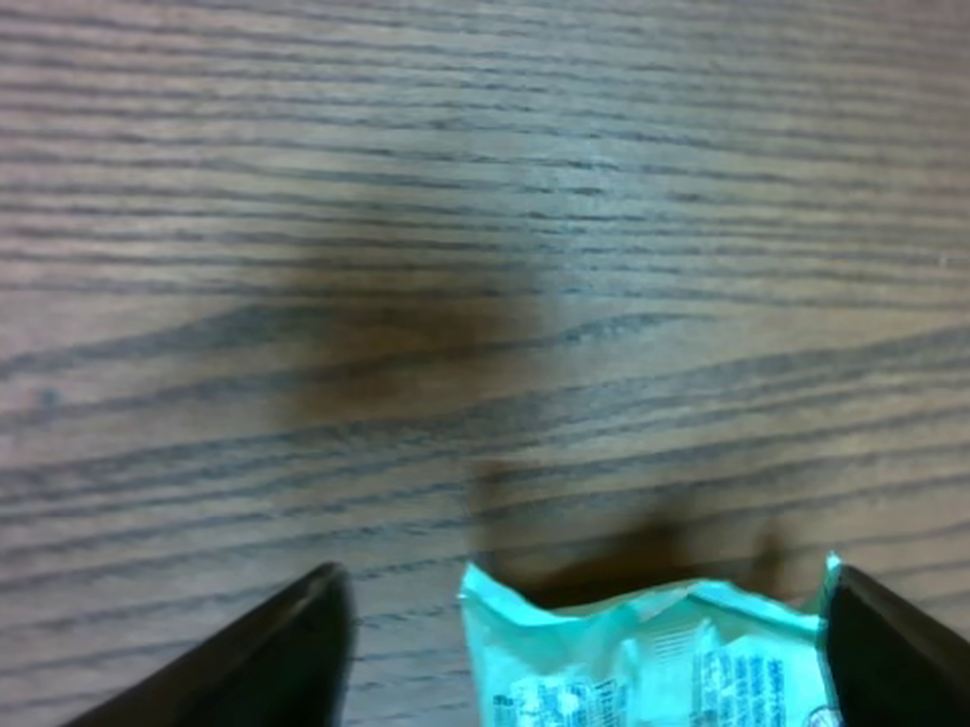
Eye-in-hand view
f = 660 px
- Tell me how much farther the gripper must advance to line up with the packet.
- Counting only the direction the gripper points, the packet is ahead of the jaw tips by 1.2 centimetres.
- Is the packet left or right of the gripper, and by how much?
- Compared with the fingertips, the packet sits off to the side by 1.8 centimetres right.
